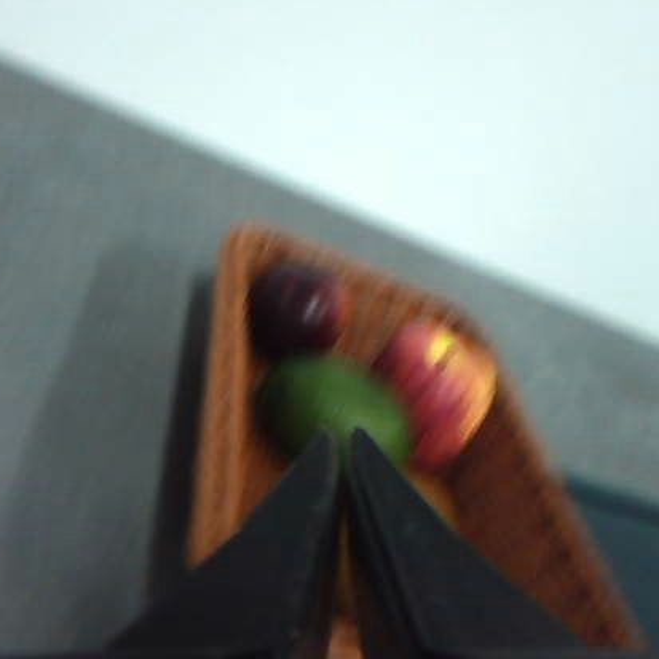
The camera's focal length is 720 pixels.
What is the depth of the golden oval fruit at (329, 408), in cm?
36.5
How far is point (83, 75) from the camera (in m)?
0.682
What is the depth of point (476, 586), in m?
0.076
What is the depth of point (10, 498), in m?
0.289
